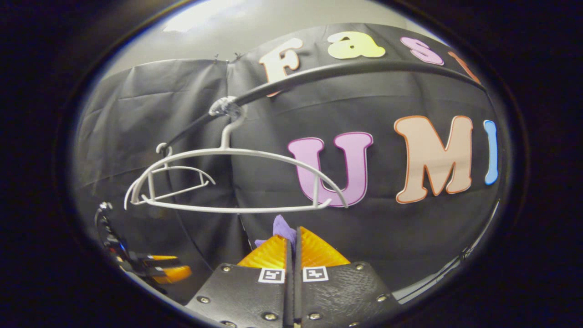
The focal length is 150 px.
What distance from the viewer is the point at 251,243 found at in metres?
0.754

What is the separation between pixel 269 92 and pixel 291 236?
17.4 centimetres

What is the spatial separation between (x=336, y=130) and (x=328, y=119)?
52 mm

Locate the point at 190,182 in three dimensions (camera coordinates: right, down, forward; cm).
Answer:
(-47.7, 8.1, 56.1)

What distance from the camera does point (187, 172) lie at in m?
0.551

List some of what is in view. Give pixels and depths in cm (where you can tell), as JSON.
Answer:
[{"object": "purple garment", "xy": [282, 226], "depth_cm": 12.8}, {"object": "bare white hanger", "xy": [237, 182]}, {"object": "black rail", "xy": [346, 70], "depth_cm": 11.2}]

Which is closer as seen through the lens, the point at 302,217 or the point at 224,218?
the point at 302,217

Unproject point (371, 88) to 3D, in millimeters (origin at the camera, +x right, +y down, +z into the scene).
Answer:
(258, -290, 356)

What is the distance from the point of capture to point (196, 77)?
0.515 metres

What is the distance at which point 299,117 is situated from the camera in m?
0.502

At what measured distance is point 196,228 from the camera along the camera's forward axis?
1.903 ft

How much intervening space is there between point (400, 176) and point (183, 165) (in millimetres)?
845

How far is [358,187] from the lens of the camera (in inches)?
17.49

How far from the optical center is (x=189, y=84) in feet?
1.589

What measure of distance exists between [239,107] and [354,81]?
1.399ft

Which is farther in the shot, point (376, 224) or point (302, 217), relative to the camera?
point (302, 217)

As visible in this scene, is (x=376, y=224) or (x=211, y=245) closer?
(x=376, y=224)

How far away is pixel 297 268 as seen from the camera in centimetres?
7.1
